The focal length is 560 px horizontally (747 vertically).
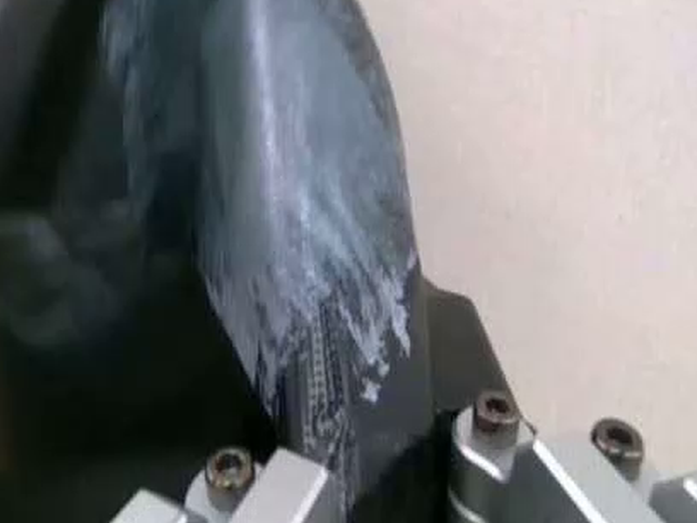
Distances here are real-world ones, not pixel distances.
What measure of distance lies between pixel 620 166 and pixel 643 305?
0.061m

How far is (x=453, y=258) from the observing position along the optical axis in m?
0.336

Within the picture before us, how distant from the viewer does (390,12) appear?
313 millimetres

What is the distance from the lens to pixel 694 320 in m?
0.317

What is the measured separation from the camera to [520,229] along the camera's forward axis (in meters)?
0.325

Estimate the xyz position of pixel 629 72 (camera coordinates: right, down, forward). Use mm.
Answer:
(144, -73, 298)

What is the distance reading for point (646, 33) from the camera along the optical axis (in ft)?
0.961

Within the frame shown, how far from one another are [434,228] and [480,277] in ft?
0.115

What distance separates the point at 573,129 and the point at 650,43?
0.151 feet

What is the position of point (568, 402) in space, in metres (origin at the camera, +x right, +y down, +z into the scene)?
(0.130, 0.064, 0.340)

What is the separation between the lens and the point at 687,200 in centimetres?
30.5

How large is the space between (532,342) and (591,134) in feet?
0.310

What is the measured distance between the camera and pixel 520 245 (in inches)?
12.86

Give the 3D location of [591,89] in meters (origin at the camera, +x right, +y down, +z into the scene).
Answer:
(0.127, -0.067, 0.303)

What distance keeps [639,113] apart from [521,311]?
3.93 inches

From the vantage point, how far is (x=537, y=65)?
305 mm

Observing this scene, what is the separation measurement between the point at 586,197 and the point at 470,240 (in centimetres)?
6.4

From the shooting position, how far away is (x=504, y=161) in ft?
1.046
